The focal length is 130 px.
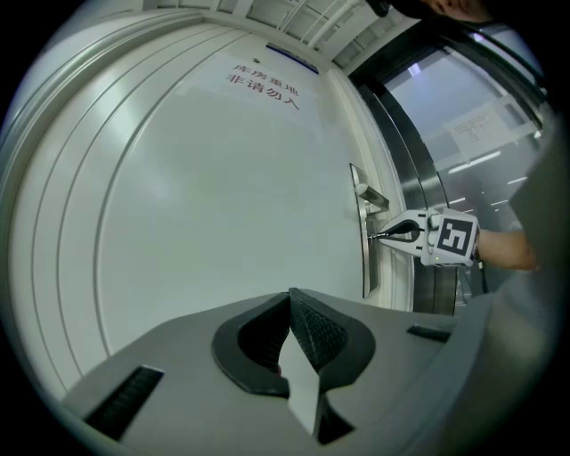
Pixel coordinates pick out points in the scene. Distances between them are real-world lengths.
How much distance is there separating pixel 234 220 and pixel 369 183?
37.7 centimetres

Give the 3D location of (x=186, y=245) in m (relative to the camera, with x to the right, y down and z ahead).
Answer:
(-0.108, 0.021, 0.125)

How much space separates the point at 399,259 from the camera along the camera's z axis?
29.6 cm

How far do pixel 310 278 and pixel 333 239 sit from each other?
3.33 inches

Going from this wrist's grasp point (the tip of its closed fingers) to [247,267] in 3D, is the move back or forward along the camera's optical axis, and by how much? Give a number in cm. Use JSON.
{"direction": "forward", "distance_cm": 4.4}

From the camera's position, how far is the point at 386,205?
0.248 metres

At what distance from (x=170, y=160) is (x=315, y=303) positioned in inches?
8.50

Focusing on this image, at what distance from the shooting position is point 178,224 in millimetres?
124

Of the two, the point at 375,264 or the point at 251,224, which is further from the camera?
the point at 375,264

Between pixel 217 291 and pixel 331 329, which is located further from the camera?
pixel 217 291

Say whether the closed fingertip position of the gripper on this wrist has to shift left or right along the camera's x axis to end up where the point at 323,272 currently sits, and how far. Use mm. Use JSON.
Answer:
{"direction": "right", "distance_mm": 53}

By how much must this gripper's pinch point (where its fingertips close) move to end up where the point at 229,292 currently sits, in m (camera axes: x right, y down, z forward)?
(-0.074, 0.024, 0.028)

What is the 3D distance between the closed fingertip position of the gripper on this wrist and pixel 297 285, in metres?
0.081

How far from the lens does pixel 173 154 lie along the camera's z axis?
12.8cm

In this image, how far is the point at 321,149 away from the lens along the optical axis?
0.272 m

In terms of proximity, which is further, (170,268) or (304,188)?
(304,188)

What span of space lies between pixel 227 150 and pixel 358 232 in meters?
0.297

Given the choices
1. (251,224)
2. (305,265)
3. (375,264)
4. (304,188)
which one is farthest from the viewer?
(375,264)

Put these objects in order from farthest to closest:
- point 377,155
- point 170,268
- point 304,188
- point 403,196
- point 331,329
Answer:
point 403,196
point 377,155
point 304,188
point 170,268
point 331,329

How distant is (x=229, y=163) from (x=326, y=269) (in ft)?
0.724

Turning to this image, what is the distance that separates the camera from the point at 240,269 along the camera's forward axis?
150mm

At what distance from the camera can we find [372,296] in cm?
27.1

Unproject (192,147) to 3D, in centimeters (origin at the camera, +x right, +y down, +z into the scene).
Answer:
(-12.5, -10.5, 14.3)

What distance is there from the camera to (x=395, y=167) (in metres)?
0.521

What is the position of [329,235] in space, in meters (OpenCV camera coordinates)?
(0.078, 0.018, 0.233)

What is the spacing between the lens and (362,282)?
0.259 m

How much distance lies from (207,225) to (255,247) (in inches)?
2.47
